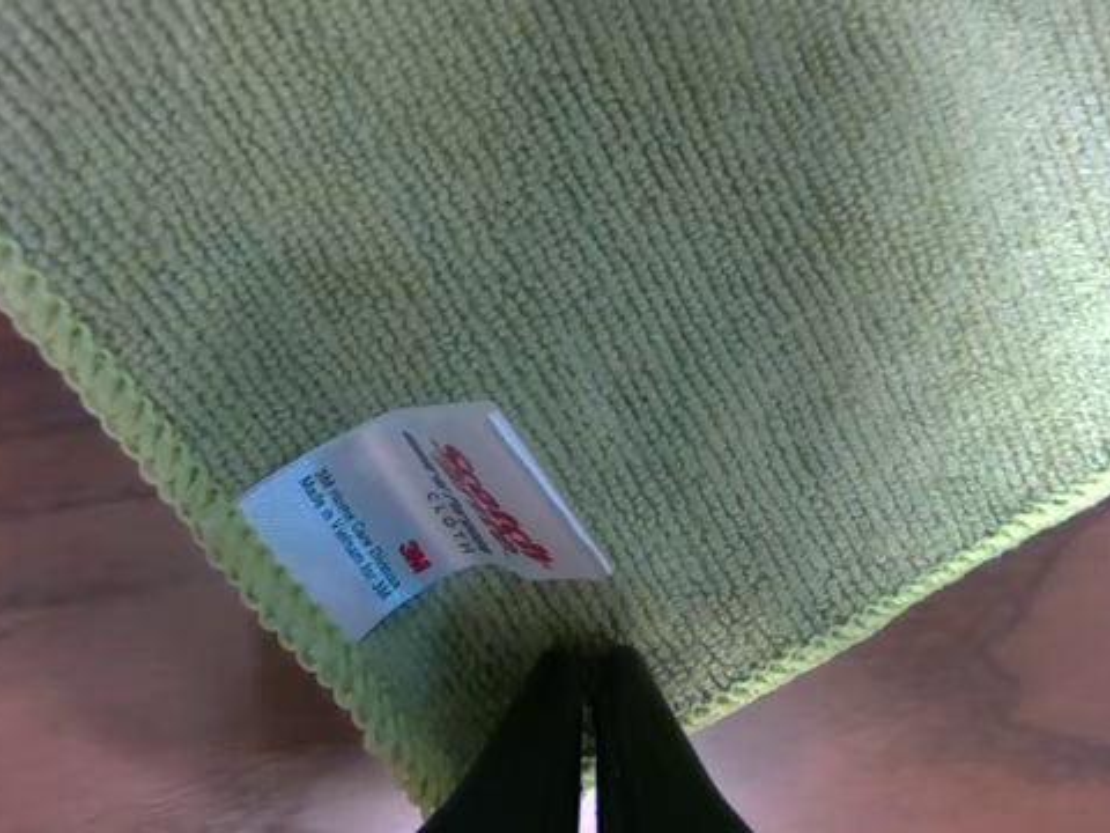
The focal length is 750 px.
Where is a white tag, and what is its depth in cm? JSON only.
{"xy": [419, 500], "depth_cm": 8.6}
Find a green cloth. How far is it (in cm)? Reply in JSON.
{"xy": [849, 262], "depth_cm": 8.7}
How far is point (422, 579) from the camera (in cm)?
8.9
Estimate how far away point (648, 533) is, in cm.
9.0
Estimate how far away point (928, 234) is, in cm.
8.8
